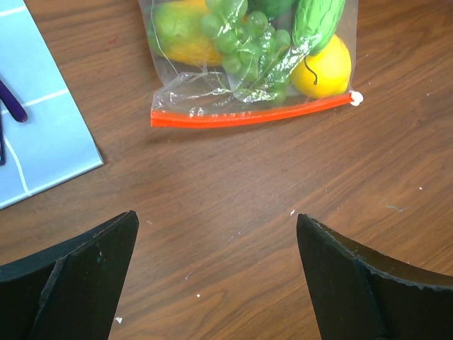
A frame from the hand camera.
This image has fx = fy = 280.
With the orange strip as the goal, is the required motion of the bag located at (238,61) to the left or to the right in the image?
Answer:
left
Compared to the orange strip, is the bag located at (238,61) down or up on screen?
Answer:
up
